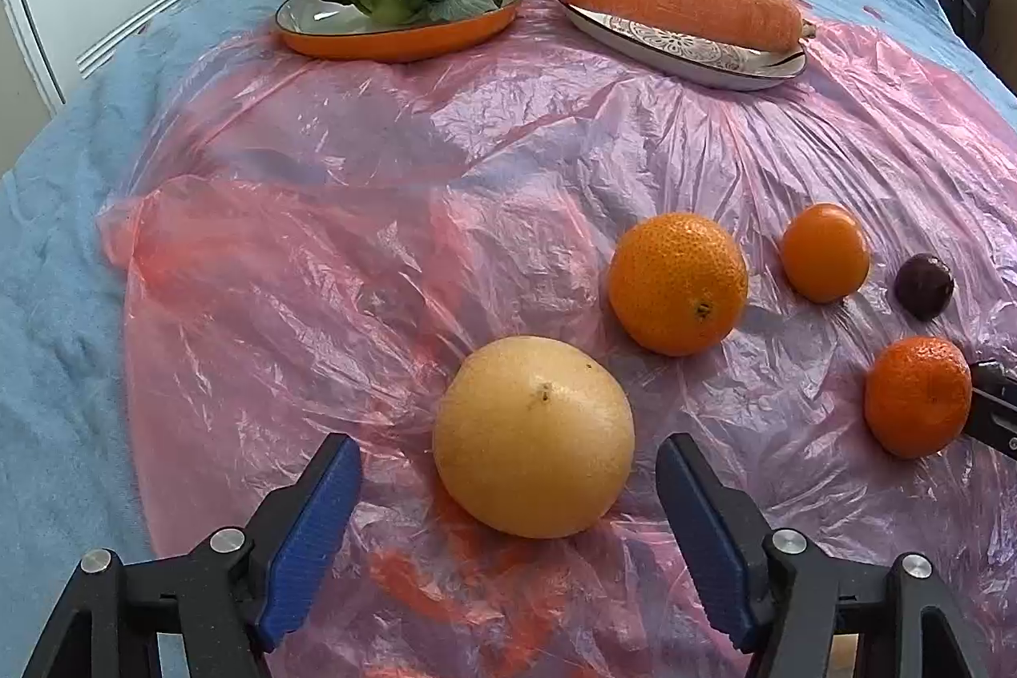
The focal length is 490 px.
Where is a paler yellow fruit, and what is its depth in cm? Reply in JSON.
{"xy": [534, 430], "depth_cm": 10.3}
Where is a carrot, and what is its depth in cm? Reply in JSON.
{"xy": [740, 14], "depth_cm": 25.2}
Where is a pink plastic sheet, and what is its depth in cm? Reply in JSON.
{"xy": [321, 232], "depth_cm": 15.7}
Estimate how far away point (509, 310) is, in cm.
14.6
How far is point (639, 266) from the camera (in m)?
0.137
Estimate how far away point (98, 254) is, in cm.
16.2
